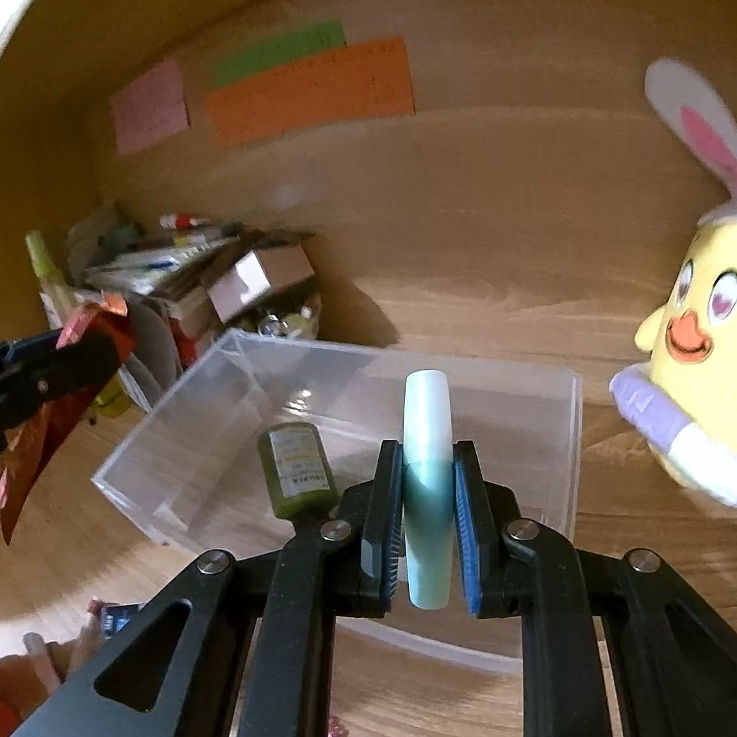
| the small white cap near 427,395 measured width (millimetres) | 14 |
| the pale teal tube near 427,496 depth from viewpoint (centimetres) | 9.9 |
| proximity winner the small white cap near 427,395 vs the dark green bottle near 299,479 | small white cap |
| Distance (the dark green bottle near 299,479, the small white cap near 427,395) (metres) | 0.121 |
